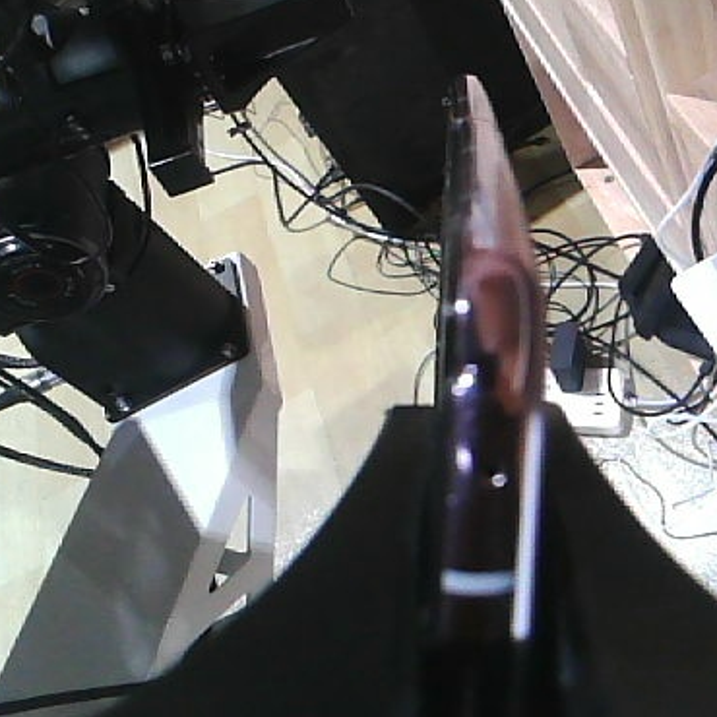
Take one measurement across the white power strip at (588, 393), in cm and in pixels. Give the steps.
True span ≈ 8.8 cm
Endpoints: (588, 369), (588, 435)
Apparent span = 435 − 369 = 66 px
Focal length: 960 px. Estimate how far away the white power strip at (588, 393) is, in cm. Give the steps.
Depth = focal length × true span / apparent span = 960 × 8.8 / 66 = 128.0 cm
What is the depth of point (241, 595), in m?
0.42
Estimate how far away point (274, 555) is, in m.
0.45
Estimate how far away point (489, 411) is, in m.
0.10
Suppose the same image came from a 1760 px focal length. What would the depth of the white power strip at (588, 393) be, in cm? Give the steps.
Depth = focal length × true span / apparent span = 1760 × 8.8 / 66 = 234.7 cm
